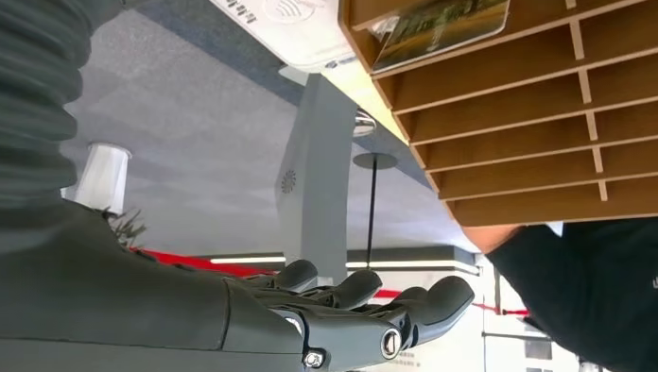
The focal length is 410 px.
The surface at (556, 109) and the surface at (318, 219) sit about 1.22 m from each other.
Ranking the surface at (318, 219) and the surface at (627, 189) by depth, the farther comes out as the surface at (318, 219).
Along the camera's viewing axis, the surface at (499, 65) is 0.20 m out.
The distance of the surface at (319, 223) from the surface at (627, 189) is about 1.19 m.
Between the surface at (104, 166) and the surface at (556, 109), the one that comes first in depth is the surface at (556, 109).
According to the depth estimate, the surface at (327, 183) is 1.46 m from the camera.
